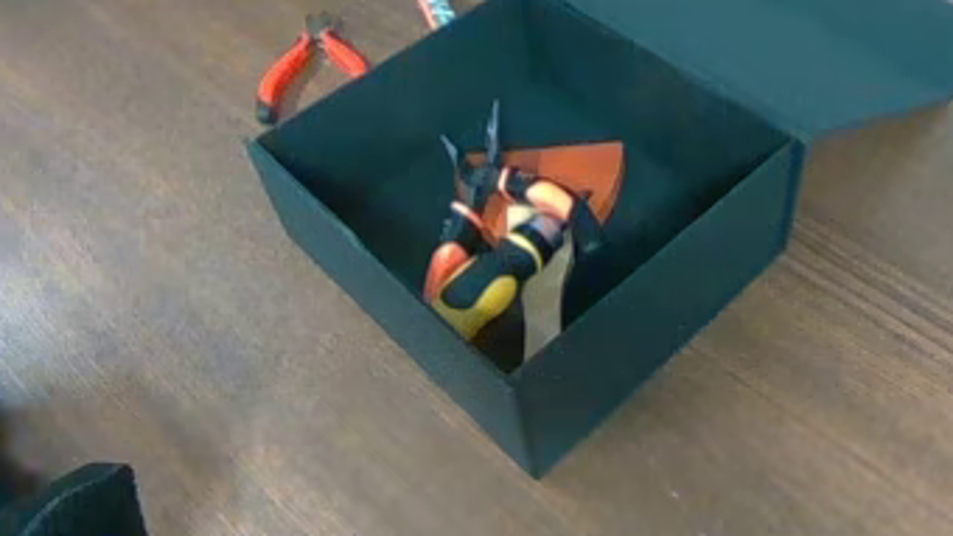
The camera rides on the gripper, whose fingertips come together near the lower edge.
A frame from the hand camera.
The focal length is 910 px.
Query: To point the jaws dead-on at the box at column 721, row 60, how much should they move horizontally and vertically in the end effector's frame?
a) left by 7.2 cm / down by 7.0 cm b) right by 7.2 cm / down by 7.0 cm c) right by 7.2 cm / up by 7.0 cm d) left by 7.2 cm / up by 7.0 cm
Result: b
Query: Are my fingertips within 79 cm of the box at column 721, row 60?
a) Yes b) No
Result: a
